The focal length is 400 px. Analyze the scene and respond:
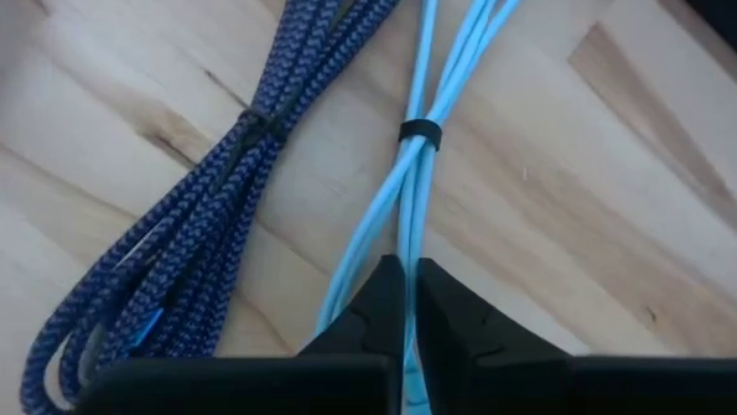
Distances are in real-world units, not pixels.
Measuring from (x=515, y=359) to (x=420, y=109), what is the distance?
7.9 cm

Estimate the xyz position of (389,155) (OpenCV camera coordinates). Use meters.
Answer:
(0.006, -0.015, 0.118)

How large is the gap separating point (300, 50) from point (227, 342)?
0.263ft

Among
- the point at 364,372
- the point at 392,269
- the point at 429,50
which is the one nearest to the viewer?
the point at 364,372

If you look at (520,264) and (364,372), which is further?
(520,264)

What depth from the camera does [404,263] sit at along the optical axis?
0.112 meters

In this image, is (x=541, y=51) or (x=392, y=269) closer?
(x=392, y=269)

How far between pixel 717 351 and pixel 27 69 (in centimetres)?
21.8

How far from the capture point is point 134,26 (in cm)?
10.9

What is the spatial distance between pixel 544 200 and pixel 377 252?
0.178 ft

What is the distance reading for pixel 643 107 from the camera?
132mm

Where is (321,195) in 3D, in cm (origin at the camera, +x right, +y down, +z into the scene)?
(-1.3, -0.3, 11.4)

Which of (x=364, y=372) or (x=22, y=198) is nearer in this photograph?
(x=364, y=372)

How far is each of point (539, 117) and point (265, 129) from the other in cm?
8.3

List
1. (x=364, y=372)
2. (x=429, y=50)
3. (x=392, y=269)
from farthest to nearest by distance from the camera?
(x=429, y=50) → (x=392, y=269) → (x=364, y=372)

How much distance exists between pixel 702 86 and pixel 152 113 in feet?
0.569

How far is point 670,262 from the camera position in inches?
5.11

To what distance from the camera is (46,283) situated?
10.2 centimetres

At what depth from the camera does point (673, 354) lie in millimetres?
128

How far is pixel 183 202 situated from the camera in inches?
4.02

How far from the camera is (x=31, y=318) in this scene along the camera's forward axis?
10.1cm

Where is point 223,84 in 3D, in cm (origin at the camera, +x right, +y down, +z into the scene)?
(-4.0, -3.4, 11.2)

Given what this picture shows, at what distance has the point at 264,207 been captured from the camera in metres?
0.111
